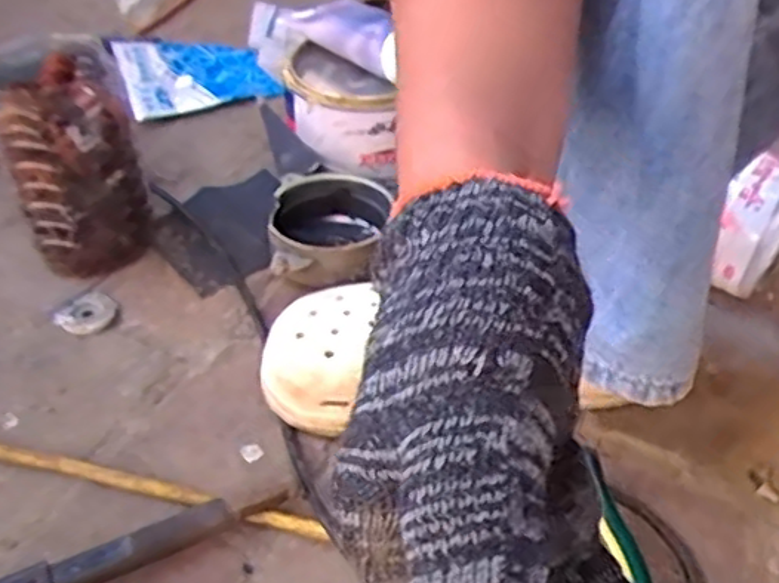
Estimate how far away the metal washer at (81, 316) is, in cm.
61.6
